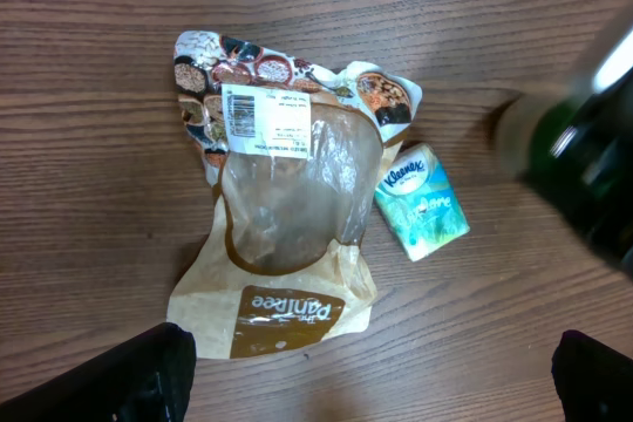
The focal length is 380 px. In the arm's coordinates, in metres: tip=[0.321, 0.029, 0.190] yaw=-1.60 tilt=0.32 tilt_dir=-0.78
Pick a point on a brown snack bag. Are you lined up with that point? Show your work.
Brown snack bag: at (297, 127)
Where the gripper would land: (315, 210)
Error right in the picture ≈ -0.011 m
Error up in the picture ≈ 0.052 m
Picture right, in the arm's axes = (cos(yaw), sin(yaw)) = (cos(-1.60), sin(-1.60)) = (-0.029, -1.000)
Picture up, in the arm's axes = (-sin(yaw), cos(yaw)) = (1.000, -0.029)
Move = error right × picture right + error up × picture up = -0.011 × (-0.029, -1.000) + 0.052 × (1.000, -0.029) = (0.052, 0.009) m
Target = tip + move = (0.321, 0.029) + (0.052, 0.009) = (0.373, 0.038) m
Distance to move = √(0.052² + 0.009²) = 0.053 m
Lined up (within 0.02 m)? 0.053 ≥ 0.02, so no
